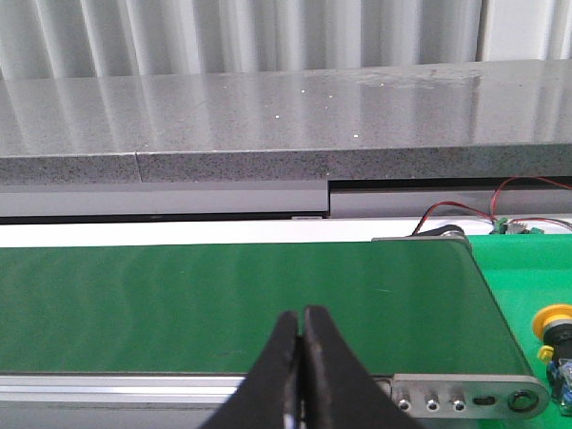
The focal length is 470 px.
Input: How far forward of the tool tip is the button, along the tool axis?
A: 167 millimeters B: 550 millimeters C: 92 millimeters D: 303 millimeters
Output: A: 167 millimeters
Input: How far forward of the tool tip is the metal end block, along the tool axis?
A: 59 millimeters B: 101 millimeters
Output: B: 101 millimeters
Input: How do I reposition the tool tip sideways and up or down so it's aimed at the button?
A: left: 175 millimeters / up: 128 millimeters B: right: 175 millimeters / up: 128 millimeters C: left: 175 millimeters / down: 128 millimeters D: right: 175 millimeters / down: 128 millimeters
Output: D: right: 175 millimeters / down: 128 millimeters
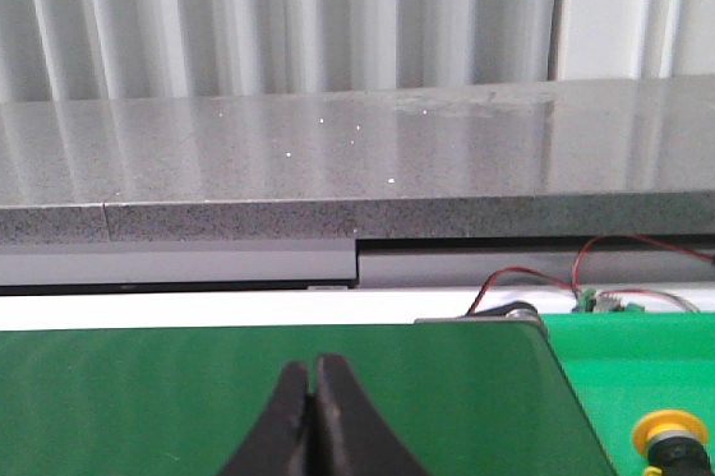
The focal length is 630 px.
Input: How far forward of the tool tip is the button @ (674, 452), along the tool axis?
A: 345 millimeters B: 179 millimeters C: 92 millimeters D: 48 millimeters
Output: B: 179 millimeters
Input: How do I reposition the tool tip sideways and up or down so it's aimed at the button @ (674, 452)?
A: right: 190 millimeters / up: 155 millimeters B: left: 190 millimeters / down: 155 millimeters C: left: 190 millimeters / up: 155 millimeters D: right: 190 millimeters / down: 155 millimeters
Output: D: right: 190 millimeters / down: 155 millimeters
